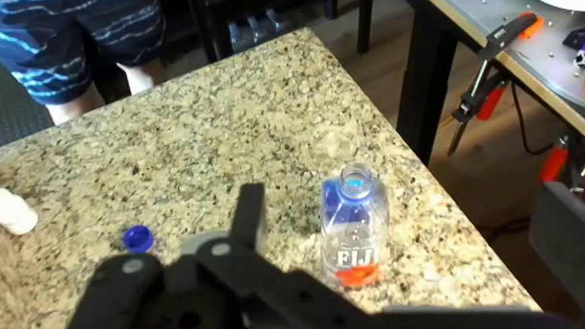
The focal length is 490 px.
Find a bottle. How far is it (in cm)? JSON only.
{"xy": [353, 213], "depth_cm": 43.7}
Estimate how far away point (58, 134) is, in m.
0.673
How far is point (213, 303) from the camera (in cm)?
11.3
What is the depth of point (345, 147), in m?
0.645
